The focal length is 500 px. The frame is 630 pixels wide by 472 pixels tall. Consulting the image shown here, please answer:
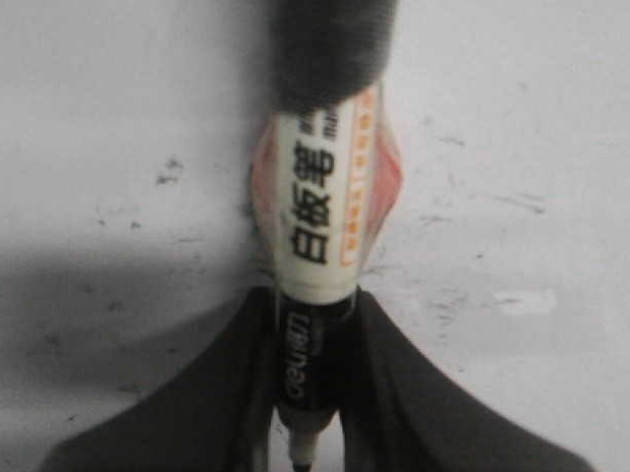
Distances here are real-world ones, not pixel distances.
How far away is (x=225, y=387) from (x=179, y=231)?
43 mm

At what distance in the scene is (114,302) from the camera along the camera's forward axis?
0.12 metres

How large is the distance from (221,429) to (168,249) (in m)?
0.06

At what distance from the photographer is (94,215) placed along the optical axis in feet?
0.35

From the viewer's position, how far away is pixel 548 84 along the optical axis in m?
0.09

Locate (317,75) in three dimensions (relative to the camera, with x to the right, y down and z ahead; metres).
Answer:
(0.000, -0.023, 0.072)

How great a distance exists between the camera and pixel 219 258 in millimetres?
113

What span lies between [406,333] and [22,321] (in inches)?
3.66

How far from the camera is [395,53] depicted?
0.296 feet

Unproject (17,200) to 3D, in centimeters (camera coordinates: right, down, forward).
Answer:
(-6.2, -0.7, 10.4)

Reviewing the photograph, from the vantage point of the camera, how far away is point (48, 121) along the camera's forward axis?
0.10 metres

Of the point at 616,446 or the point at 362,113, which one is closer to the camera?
the point at 362,113

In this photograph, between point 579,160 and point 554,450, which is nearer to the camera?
point 554,450

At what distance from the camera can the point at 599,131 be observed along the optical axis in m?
0.10

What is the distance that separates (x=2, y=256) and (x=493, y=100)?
0.11 metres

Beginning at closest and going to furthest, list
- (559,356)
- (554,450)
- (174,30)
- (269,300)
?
(554,450) → (174,30) → (269,300) → (559,356)

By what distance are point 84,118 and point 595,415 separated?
5.95 inches

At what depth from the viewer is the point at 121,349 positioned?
0.13 metres

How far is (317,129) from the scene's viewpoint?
7.7 centimetres

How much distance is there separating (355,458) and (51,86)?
89mm

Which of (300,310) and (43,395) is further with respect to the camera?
(43,395)

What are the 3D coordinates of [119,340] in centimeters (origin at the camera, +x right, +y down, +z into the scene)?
(-4.8, 2.6, 12.5)

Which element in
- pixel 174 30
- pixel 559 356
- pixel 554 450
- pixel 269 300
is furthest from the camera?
pixel 559 356
